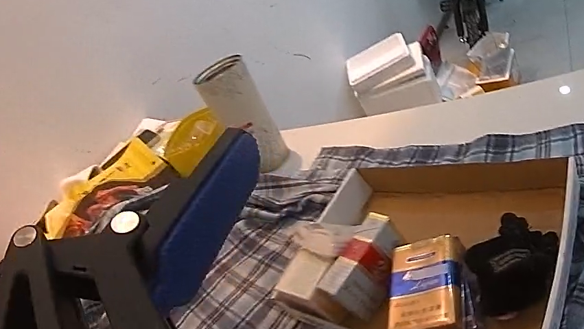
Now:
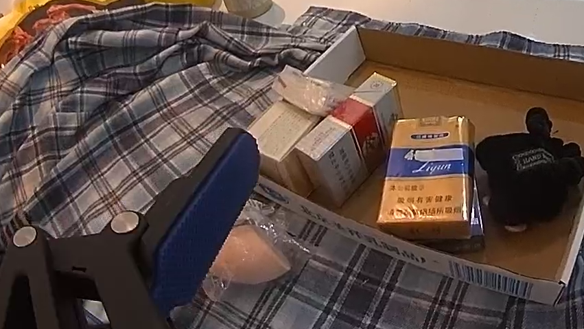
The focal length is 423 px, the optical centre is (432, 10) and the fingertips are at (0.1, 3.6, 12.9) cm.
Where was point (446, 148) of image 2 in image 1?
[434, 265]
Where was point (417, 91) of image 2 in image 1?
[415, 214]
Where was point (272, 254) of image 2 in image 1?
out of view
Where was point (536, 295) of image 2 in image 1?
out of view
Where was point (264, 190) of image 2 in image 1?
[304, 320]
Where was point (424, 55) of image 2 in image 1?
[417, 180]
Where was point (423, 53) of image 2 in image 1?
[416, 179]
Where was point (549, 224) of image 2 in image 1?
[536, 307]
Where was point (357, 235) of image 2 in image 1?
out of view
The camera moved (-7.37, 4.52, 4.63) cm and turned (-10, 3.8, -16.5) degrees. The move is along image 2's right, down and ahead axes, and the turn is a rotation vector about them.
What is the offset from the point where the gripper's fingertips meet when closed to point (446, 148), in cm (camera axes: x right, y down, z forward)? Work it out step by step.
Same point in image 1: (434, 265)
Lens distortion: too large to triangulate
Depth by eye: about 25.8 cm
Right of the camera: about 0.9 cm
Down from the camera: about 8.7 cm
From the fingertips = (right, down, depth) - fingertips = (0.9, 8.7, 25.8) - (0.1, 3.6, 12.9) = (0.8, 5.1, 12.9) cm
Is that point where the fingertips would close? no
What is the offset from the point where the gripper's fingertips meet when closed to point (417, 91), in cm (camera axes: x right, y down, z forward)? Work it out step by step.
Same point in image 1: (415, 214)
Lens distortion: significant, but it mostly cancels in the depth
Corrected for the turn = (415, 214) rotated by (10, -3.8, 16.5) degrees = (345, 115)
Disparity in x = 345 - 417 = -72 px
Pixels from centre = 345 - 432 = -87 px
Depth = (focal length * move right - pixels from centre * move ahead) / disparity = (423 * (-7.37) - (-87) * 4.63) / (-72) = (-3117.51 - (-402.81)) / (-72) = -2714.7 / (-72) = 37.7 cm
Right of the camera = (x - centre x) * depth / focal length = (417 - 432) * 37.7 / 423 = -1.3 cm
Down from the camera = (y - centre y) * depth / focal length = (91 - 10) * 37.7 / 423 = 7.2 cm
From the fingertips = (right, down, depth) - fingertips = (-1.3, 7.2, 37.7) - (0.1, 3.6, 12.9) = (-1.4, 3.6, 24.8) cm
Is that point where the fingertips would close? no
